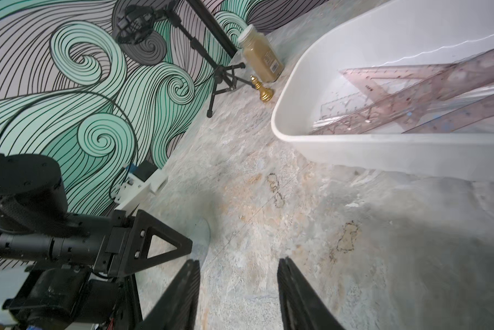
Lining the jaws up with the spice bottle at (258,54) requires a translation of 0.04 m to the right and 0.10 m up.
The spice bottle at (258,54) appears at a camera distance of 0.36 m.
